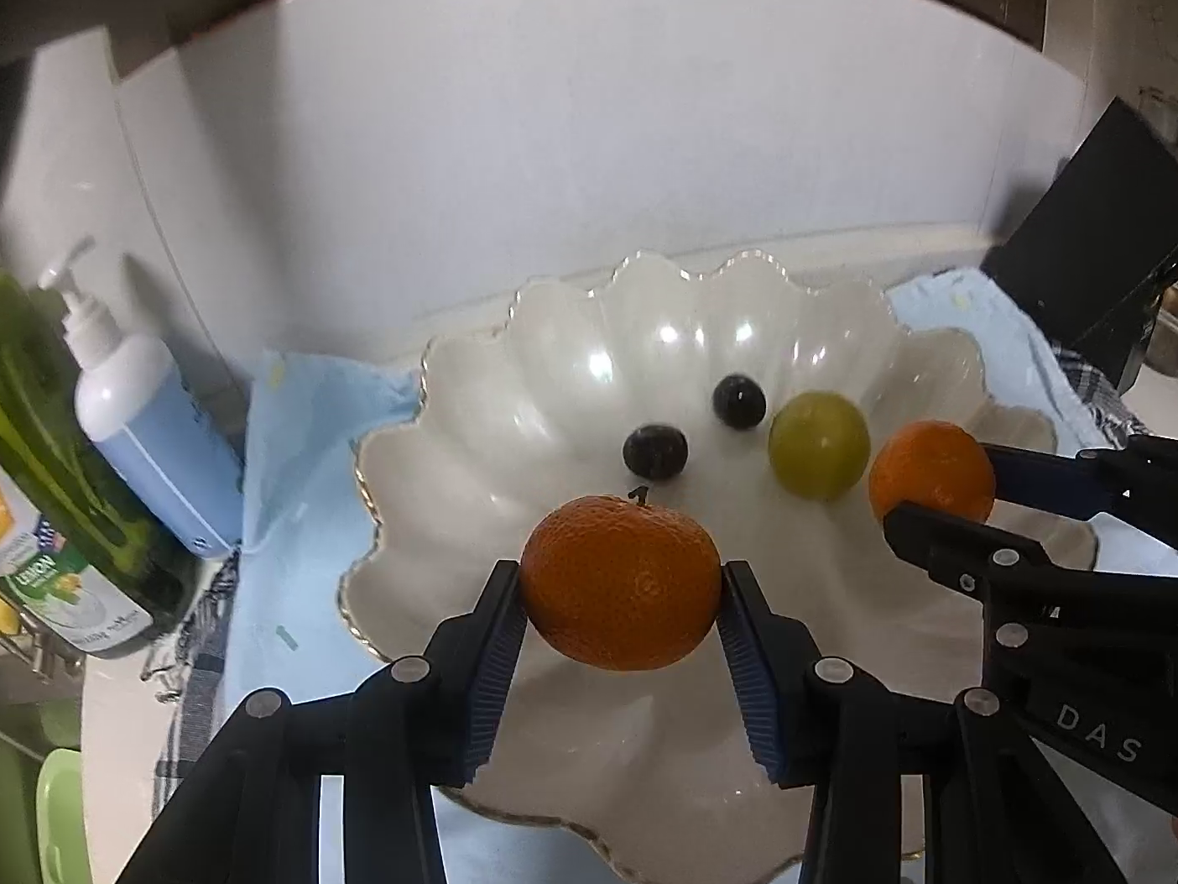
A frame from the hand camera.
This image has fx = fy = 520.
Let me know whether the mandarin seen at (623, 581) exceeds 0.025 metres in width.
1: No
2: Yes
2

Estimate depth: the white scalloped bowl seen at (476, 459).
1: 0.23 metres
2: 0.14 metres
1

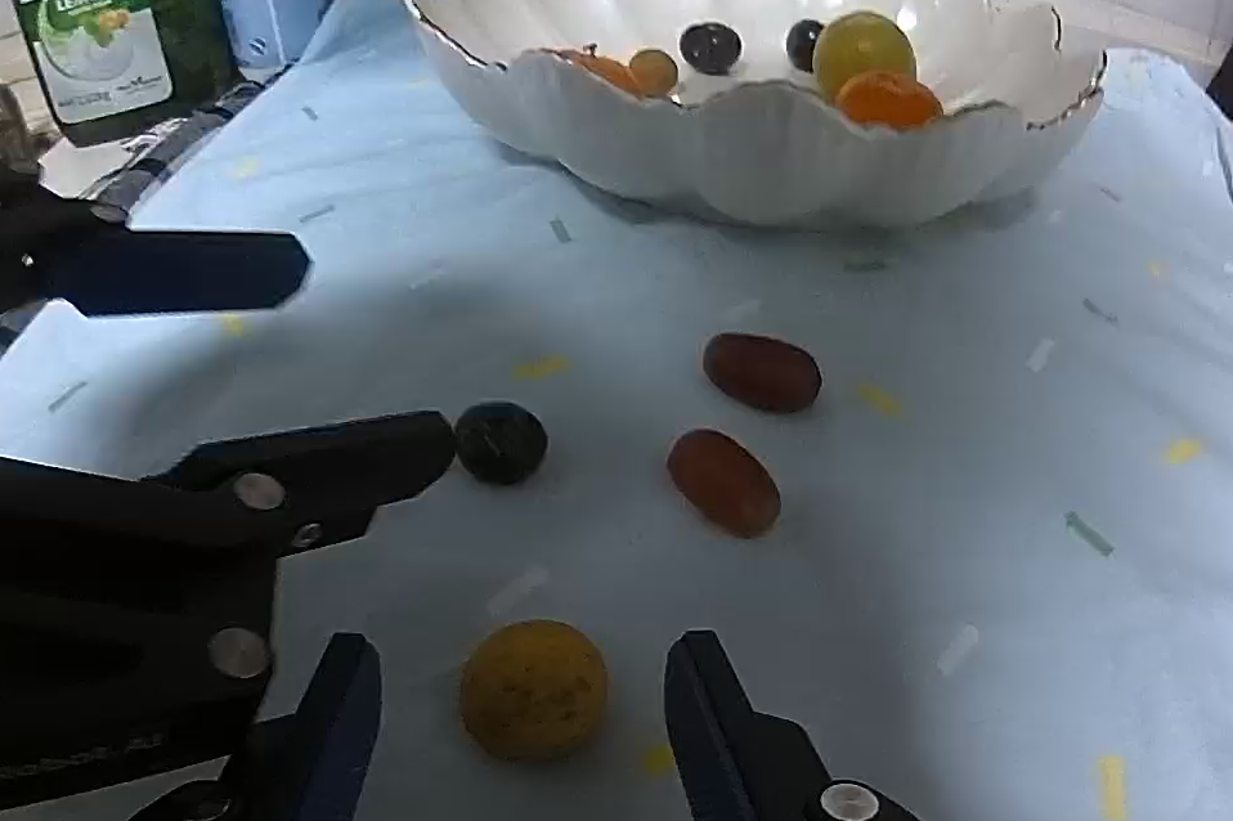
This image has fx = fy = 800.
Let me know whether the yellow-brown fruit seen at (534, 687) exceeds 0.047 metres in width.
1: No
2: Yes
1

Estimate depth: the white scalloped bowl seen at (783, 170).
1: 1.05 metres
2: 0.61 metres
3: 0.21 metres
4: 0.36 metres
3

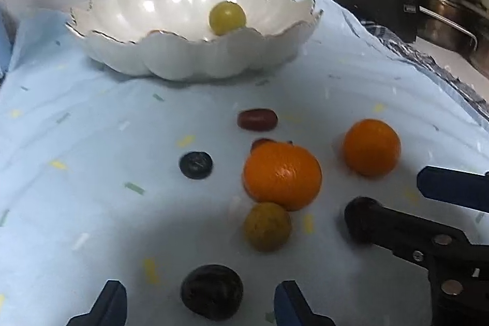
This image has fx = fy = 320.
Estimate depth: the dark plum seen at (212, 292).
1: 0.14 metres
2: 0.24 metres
1

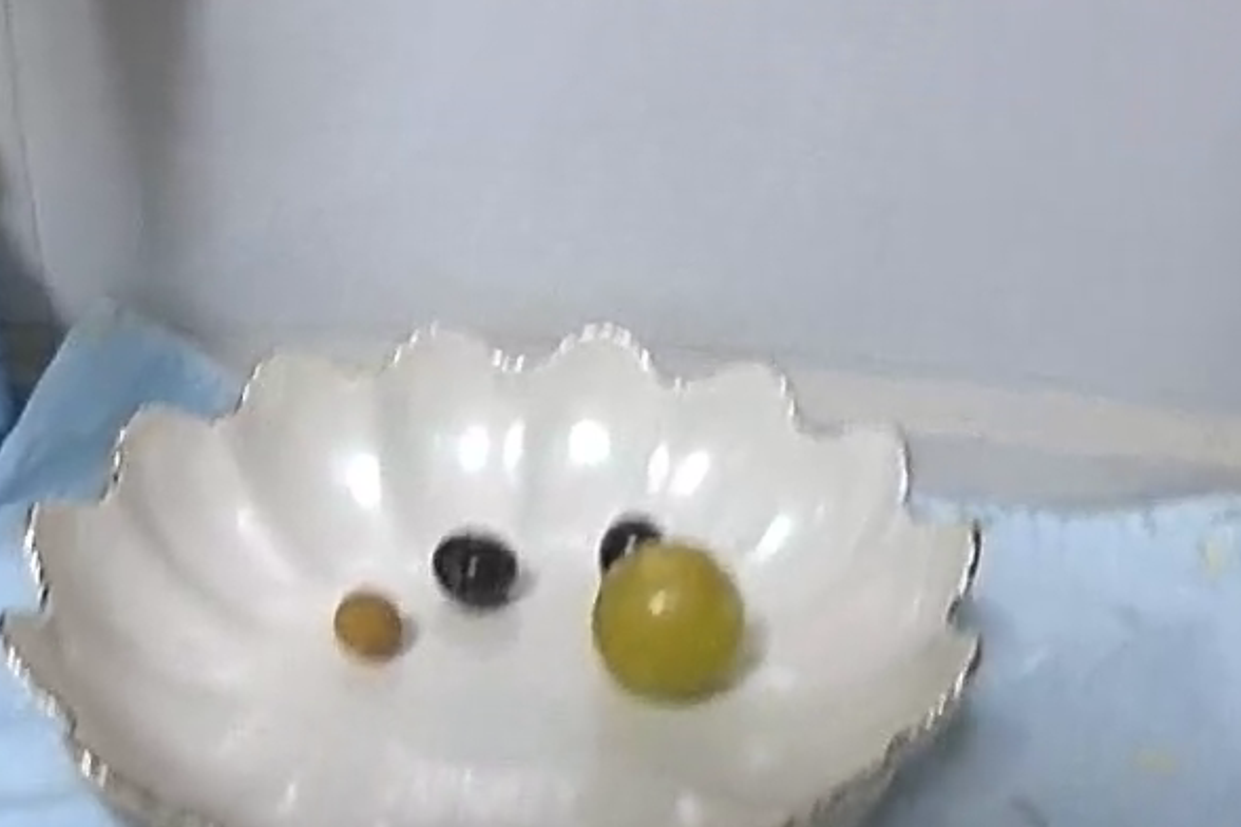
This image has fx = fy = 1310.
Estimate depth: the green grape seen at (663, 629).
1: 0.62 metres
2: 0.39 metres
2

